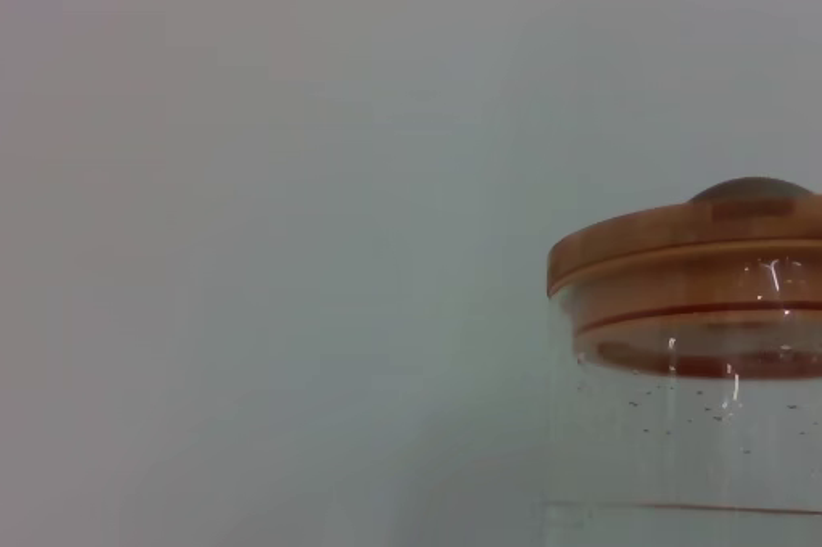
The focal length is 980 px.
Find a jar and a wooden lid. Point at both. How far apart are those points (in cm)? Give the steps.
Jar: pixel (769, 544), depth ≈ 29.9 cm
Wooden lid: pixel (755, 279), depth ≈ 28.9 cm
Gap in the image plane ≈ 8.0 cm
Depth gap = 29.9 - 28.9 = 1.0 cm
Total distance = √(gap in the image plane² + depth gap²) = √(8.0² + 1.0²) = 8.1 cm
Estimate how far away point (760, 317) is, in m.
0.292
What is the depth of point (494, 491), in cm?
44.9
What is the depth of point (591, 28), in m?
0.499
